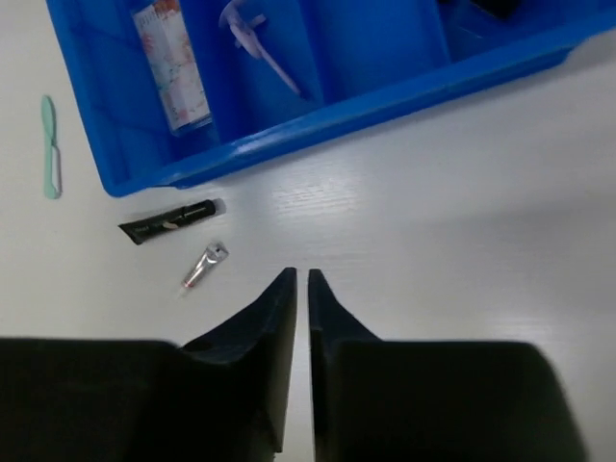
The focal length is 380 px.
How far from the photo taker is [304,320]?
341 millimetres

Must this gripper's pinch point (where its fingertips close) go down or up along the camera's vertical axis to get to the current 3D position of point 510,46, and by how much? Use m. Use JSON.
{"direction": "up", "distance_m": 0.117}

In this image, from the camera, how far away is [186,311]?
0.372m

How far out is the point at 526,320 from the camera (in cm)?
29.4

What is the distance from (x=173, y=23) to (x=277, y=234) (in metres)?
0.201

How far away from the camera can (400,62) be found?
291 mm

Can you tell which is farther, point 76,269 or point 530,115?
point 76,269

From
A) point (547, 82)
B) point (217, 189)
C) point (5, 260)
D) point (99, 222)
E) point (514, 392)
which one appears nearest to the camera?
point (514, 392)

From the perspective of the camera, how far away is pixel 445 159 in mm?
295

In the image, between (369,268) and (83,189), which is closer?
(369,268)

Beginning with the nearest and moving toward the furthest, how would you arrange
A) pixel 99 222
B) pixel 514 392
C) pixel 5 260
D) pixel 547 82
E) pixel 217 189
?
pixel 514 392 < pixel 547 82 < pixel 217 189 < pixel 99 222 < pixel 5 260

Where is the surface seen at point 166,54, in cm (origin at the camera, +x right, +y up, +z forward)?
(-12.9, 15.0, 32.4)

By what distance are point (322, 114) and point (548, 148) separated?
17.4cm

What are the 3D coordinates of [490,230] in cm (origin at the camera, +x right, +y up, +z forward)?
(13.5, -0.2, 29.3)

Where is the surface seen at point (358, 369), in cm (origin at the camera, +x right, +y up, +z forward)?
(0.4, -1.2, 3.2)

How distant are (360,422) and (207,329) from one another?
36.6 cm

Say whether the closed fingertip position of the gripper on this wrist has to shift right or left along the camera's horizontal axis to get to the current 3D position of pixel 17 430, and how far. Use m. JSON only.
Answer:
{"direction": "left", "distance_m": 0.017}

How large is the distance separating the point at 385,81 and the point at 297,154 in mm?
92

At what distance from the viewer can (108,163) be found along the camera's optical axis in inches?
10.92

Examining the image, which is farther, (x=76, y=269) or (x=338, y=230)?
(x=76, y=269)

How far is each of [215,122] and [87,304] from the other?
26.6 cm

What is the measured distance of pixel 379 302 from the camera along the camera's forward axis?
0.322 m

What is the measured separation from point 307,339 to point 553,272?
20.9 centimetres

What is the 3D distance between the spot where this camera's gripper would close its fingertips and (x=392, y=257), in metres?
0.179

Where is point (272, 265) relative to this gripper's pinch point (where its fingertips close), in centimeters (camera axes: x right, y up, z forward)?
(-3.4, -1.4, 19.4)

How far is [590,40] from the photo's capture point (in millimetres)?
262

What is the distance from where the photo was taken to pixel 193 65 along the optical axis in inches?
12.53
